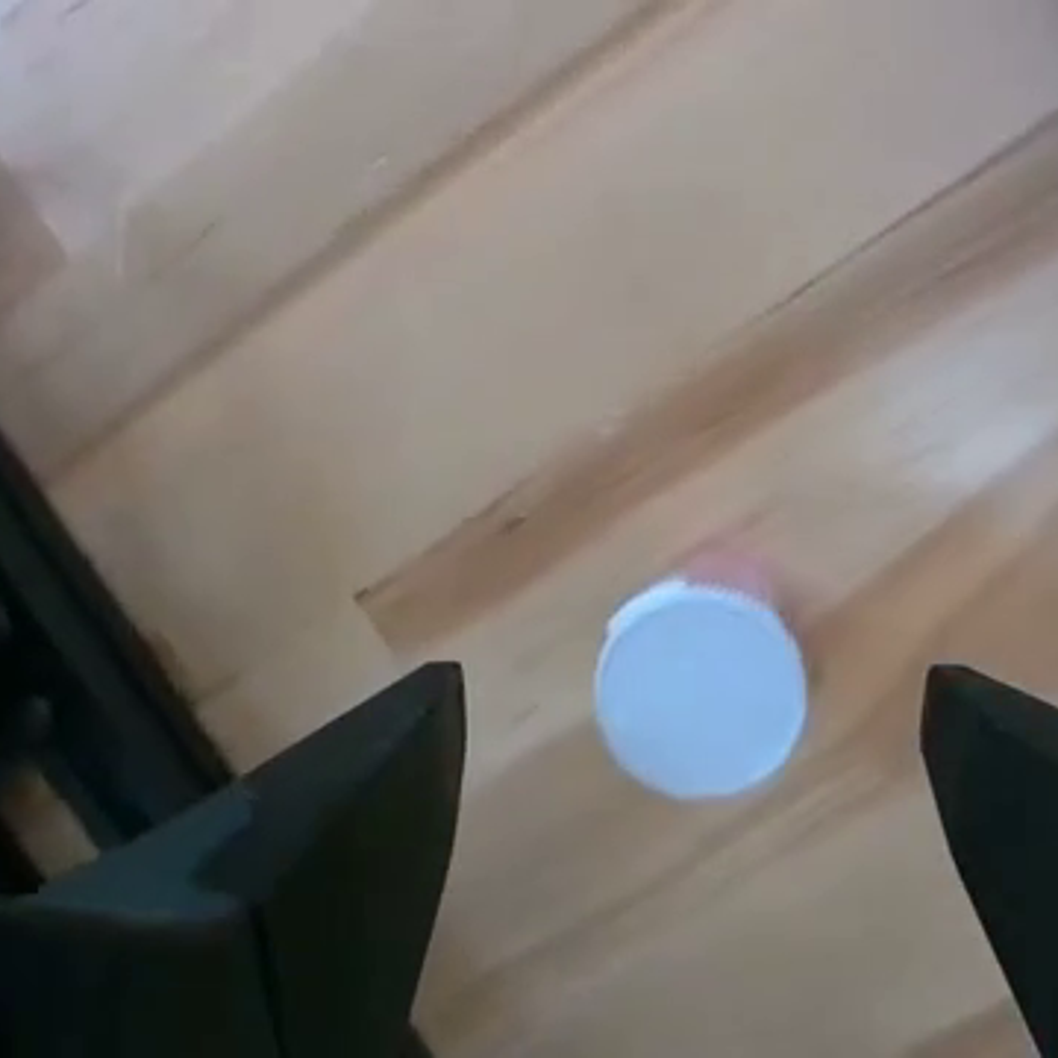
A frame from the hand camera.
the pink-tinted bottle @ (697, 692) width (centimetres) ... 3
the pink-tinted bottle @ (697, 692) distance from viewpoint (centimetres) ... 12
